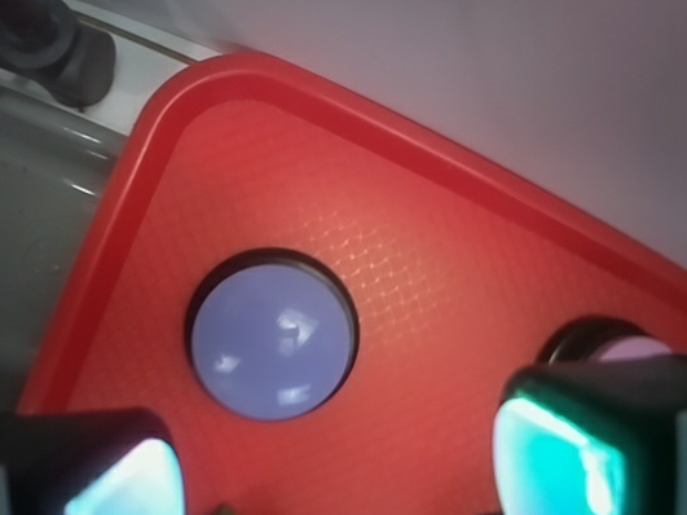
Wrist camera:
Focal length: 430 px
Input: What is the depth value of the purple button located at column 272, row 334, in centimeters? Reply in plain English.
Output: The camera sees the purple button located at column 272, row 334 at a depth of 18.8 cm.
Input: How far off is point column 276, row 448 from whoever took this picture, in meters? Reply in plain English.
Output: From where the picture was taken, point column 276, row 448 is about 0.212 m away.
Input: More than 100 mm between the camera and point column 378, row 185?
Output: Yes.
